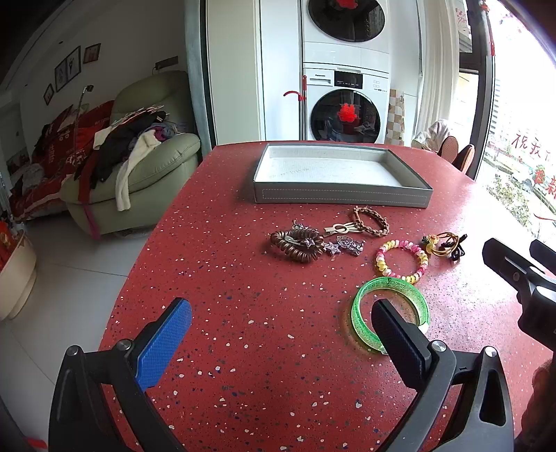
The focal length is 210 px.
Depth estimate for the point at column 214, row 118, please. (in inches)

Its depth is about 40.1 in.

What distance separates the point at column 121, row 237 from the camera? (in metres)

I'd say 1.122 m.

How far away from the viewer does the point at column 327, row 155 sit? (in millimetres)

Somewhere near 454 mm.

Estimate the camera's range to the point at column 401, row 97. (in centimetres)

Roughly 111.5 cm from the viewpoint.

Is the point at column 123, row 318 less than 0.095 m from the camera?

Nope.

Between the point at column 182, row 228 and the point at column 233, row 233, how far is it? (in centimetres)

Best guess: 7.9 cm.

